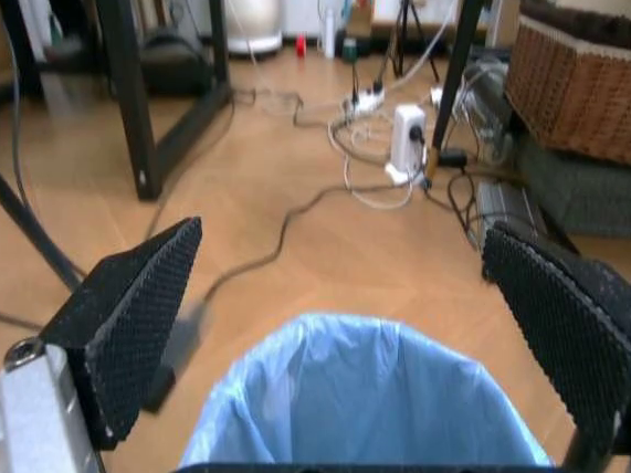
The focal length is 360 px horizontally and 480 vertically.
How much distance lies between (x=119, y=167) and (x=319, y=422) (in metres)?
1.067

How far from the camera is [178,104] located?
5.133 ft

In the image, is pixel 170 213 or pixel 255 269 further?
pixel 170 213

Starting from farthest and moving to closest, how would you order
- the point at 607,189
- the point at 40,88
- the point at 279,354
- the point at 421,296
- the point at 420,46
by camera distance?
the point at 420,46, the point at 40,88, the point at 607,189, the point at 421,296, the point at 279,354

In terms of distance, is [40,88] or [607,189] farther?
[40,88]

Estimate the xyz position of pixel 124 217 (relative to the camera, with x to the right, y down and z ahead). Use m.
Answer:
(-0.502, -0.038, 0.938)

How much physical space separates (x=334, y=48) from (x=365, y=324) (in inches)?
83.75

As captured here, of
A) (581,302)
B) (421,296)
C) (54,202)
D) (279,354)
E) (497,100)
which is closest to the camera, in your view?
(581,302)

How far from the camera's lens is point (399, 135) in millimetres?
1026

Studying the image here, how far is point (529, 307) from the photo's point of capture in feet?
0.297

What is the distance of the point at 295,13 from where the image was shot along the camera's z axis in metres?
2.381

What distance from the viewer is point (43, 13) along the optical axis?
2.054 m

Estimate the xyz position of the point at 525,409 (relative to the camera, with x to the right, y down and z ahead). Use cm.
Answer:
(32.5, 20.0, 55.5)

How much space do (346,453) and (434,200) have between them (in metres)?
0.747

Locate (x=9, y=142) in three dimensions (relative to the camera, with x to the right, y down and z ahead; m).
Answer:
(-1.098, -0.254, 1.271)

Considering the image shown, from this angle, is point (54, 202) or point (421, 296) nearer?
point (421, 296)

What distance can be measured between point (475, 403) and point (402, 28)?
6.033ft

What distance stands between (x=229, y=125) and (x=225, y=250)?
0.681 meters

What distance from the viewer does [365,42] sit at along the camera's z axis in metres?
2.164

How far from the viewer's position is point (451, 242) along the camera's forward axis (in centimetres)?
85.7

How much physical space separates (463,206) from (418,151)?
6.73 inches

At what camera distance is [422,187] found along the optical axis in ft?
3.420

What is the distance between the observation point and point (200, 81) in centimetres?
152.7
